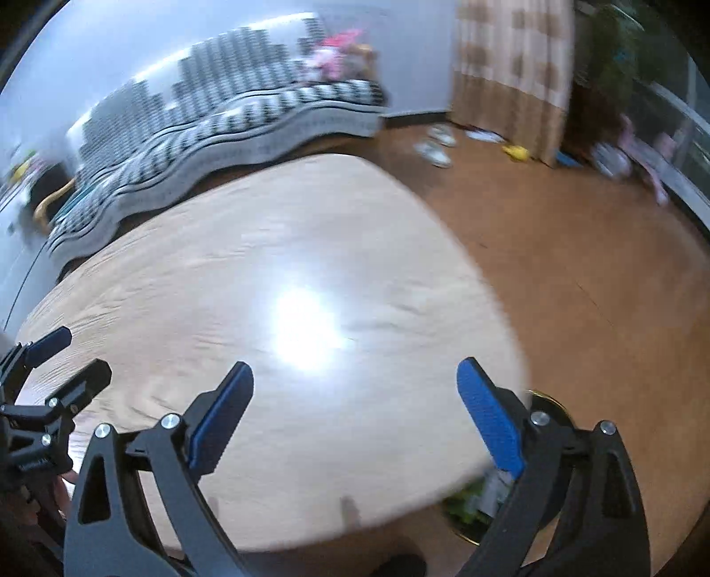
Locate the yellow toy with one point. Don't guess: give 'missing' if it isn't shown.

[517, 152]

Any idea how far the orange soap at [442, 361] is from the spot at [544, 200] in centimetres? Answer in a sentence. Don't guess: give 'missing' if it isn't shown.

missing

